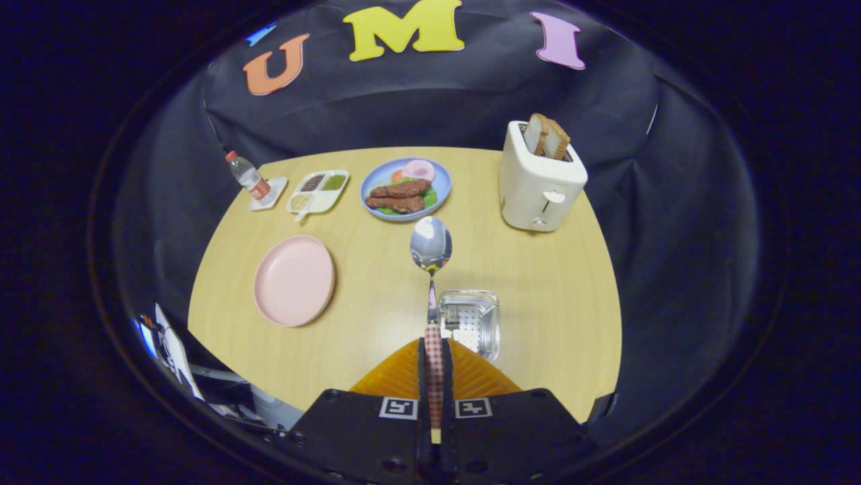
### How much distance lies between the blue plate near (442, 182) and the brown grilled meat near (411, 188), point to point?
8.0 centimetres

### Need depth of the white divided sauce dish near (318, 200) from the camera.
47.4 centimetres

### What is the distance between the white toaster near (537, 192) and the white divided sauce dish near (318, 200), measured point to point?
48.5 centimetres

